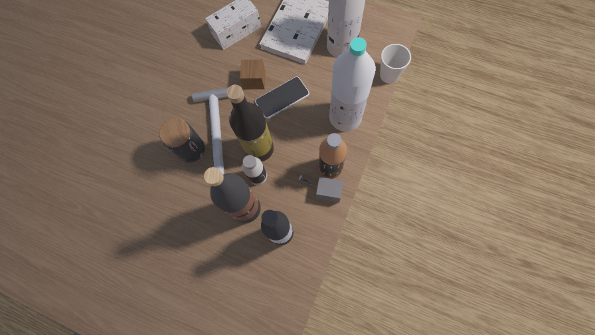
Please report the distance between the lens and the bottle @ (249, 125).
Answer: 0.738 m.
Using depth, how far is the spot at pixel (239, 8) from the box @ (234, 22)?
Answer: 0.048 m.
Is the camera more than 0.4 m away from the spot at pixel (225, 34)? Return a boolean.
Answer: True
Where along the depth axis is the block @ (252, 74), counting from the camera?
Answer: 0.946 m.
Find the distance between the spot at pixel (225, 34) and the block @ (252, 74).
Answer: 0.158 m.
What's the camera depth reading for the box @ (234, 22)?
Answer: 0.981 m.
